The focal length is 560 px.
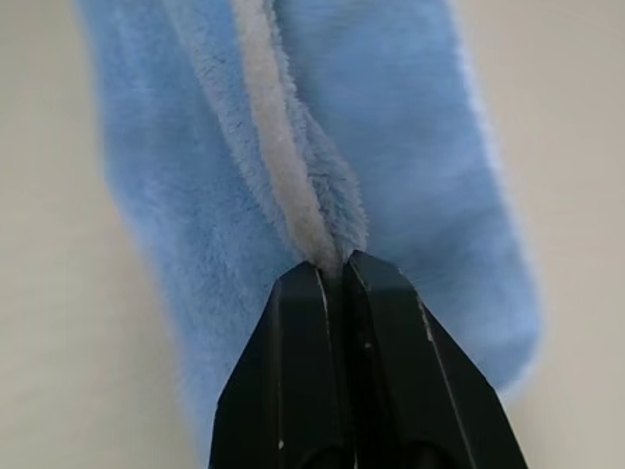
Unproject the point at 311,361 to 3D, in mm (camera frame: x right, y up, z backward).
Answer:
(0, -15, -67)

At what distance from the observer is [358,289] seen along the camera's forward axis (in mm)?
79

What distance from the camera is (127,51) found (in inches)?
4.98

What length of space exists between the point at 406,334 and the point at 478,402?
0.44 inches

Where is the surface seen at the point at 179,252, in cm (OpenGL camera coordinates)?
(-2.8, -0.4, -11.5)

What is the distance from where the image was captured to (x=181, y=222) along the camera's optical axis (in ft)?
0.377

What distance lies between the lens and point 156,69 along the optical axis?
0.121 m

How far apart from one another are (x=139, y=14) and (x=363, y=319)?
9.2cm

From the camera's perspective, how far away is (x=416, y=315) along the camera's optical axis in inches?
2.85

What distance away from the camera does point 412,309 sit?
7.3cm

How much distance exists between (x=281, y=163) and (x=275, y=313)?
32 millimetres

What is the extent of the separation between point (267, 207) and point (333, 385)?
0.046 metres

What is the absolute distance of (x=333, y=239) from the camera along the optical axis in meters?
0.092

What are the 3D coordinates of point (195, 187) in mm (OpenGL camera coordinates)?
(-24, 10, -114)

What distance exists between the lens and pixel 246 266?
0.344ft

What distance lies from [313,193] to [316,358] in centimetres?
3.6

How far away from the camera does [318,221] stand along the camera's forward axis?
0.303 ft
